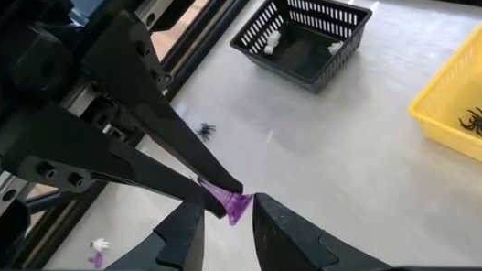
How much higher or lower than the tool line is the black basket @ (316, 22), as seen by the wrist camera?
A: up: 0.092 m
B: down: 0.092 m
A
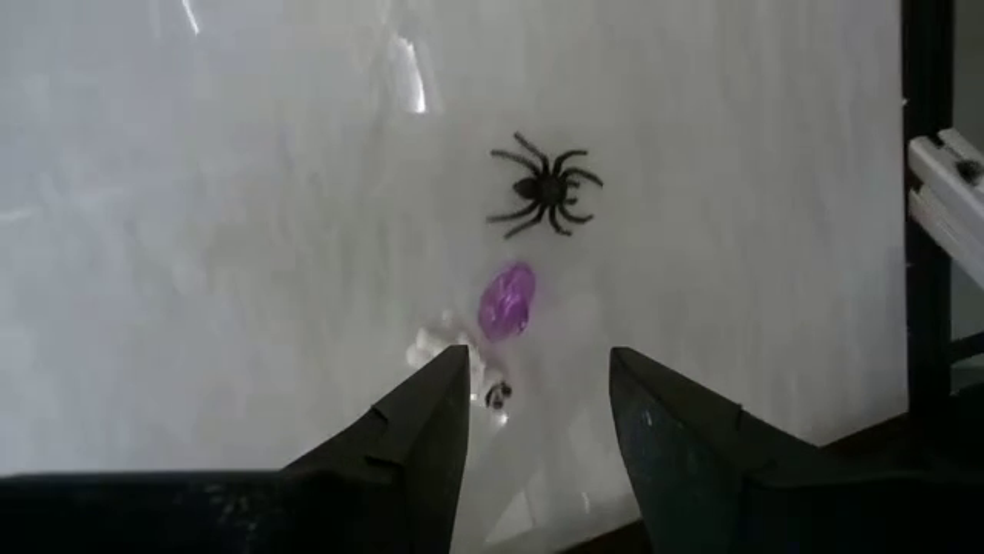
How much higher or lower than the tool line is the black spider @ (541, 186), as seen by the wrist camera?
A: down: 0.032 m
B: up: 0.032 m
B
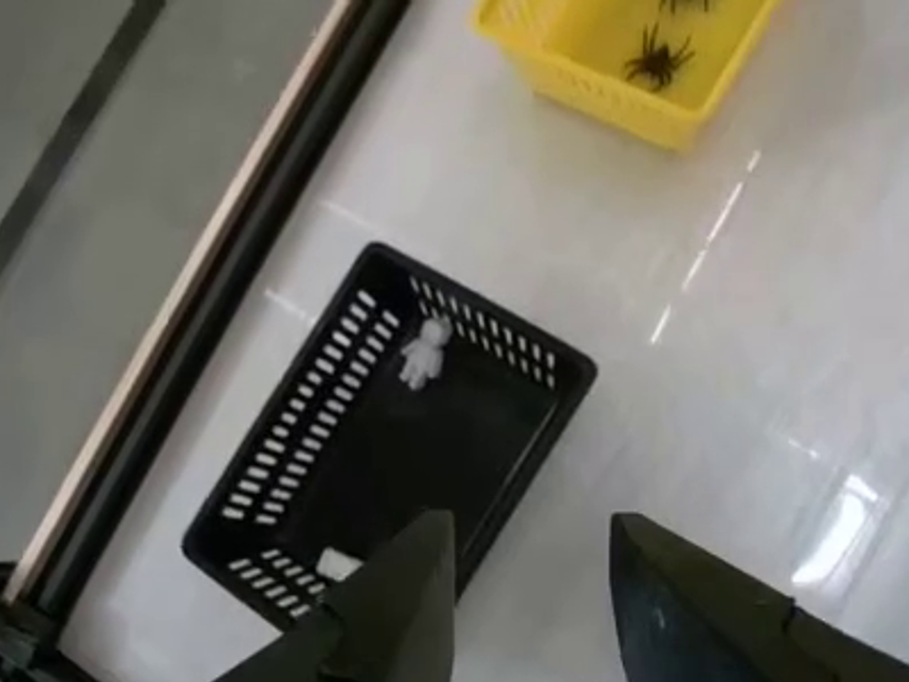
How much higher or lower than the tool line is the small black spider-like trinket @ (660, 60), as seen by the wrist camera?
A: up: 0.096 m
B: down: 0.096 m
A
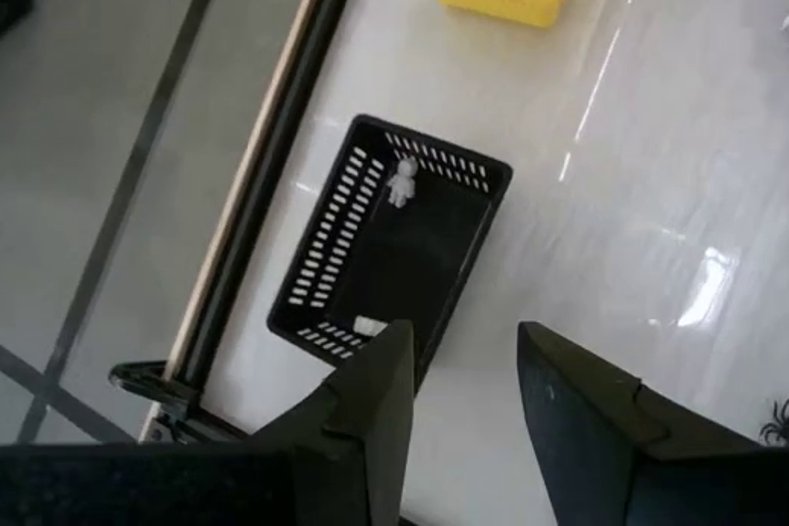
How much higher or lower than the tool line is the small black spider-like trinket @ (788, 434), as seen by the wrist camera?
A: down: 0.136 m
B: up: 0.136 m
A
